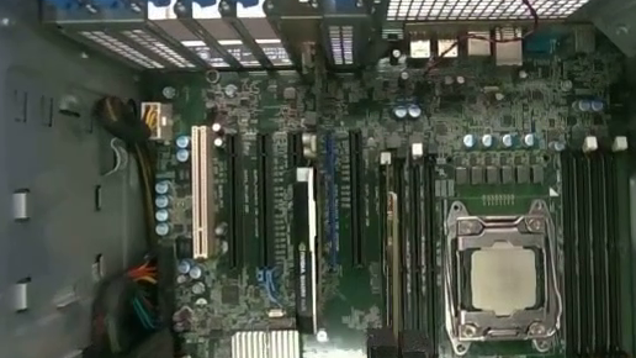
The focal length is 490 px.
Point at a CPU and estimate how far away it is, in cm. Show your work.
Position in the image: (504, 273)
Edges: (503, 242), (503, 315)
Size in the image = 315 - 242 = 73 px
Real size: about 4.8 cm
Distance from the camera = focal length * real size / size in the image = 490 * 4.8 / 73 = 32.2 cm
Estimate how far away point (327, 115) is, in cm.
33.1
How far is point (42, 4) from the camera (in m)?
0.218
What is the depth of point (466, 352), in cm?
32.8
